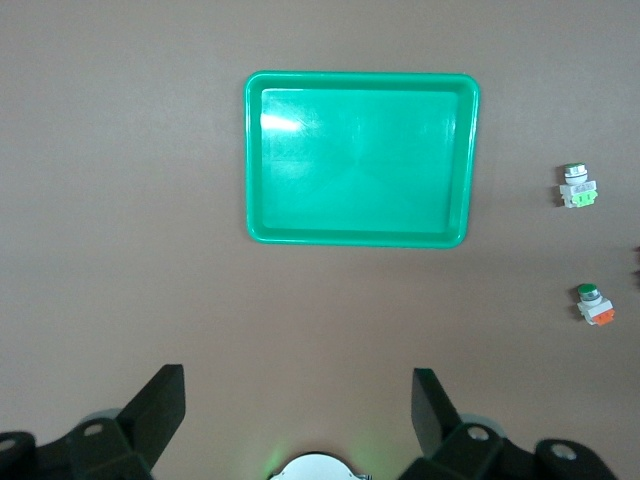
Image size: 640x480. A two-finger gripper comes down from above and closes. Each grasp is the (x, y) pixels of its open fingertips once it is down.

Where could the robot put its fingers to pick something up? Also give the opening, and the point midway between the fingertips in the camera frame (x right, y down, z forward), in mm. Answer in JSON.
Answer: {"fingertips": [[553, 191], [592, 178]], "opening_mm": 60, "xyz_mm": [381, -91, 588]}

